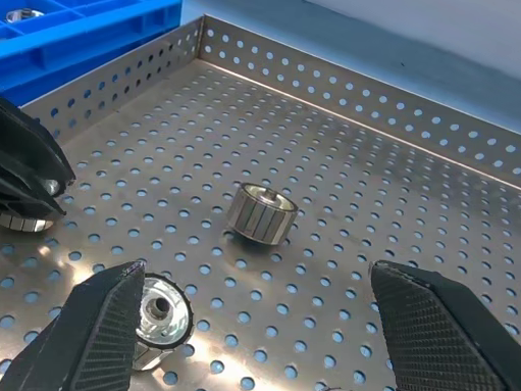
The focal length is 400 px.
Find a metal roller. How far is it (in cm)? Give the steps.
Position in the image: (262, 213)
Edge pixels: (233, 200), (288, 228)
Apparent size = √((288 - 233)² + (228 - 200)²) = 62 px
Physical size ≈ 3.5 cm
Depth = focal length · physical size / apparent size = 400 · 3.5 / 62 = 22.6 cm
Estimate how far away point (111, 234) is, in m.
0.231
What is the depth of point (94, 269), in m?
0.213
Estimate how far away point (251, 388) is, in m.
0.184
